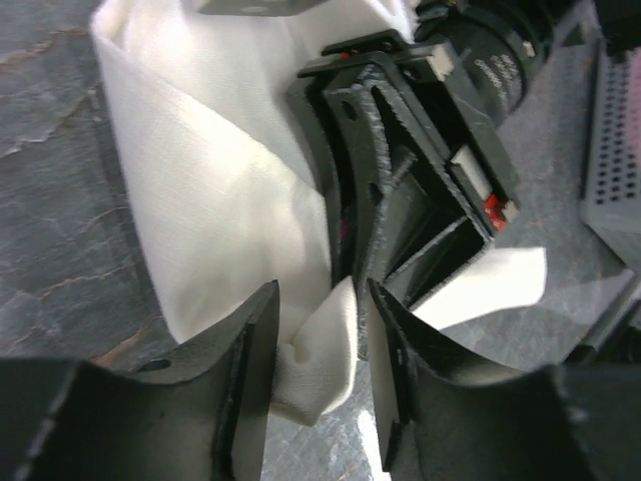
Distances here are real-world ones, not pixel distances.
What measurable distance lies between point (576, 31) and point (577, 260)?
0.286m

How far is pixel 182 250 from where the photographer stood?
6.12 inches

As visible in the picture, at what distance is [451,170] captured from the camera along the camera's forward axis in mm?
154

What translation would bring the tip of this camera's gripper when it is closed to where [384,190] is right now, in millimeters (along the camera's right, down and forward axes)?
(24, -38, 0)

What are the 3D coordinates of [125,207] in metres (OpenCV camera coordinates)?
(-0.075, -0.013, 0.146)

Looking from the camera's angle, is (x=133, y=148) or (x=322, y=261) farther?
(x=322, y=261)

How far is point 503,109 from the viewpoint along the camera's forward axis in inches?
6.63

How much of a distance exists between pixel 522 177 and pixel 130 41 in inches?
12.29

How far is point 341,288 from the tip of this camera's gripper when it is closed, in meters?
0.023

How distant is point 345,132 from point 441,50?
0.141ft

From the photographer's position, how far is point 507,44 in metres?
0.160

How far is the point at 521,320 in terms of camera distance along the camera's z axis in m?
0.328

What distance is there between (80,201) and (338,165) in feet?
0.325

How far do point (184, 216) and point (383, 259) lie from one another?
3.31 inches

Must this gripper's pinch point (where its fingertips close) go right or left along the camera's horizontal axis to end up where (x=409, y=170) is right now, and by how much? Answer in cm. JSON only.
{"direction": "right", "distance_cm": 3.5}

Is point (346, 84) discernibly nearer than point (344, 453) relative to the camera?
Yes

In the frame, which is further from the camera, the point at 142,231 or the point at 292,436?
the point at 292,436

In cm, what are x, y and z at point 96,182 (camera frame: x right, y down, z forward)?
(-8.3, -2.1, 14.1)

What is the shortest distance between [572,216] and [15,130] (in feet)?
1.477

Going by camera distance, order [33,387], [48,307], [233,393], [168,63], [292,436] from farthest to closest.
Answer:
[292,436] > [168,63] > [48,307] > [233,393] > [33,387]

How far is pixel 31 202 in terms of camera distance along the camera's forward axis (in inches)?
5.07

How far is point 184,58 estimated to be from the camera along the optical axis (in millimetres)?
160

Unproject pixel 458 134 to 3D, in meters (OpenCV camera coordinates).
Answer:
(0.051, -0.042, 0.153)

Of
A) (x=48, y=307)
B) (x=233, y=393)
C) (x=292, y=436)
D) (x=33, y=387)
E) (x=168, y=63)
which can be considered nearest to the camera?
(x=33, y=387)

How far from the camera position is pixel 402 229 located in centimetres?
17.3

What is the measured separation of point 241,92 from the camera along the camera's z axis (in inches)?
6.92

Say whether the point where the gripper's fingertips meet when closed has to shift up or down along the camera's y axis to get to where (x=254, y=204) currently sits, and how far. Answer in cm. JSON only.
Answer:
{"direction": "up", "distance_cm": 3.5}
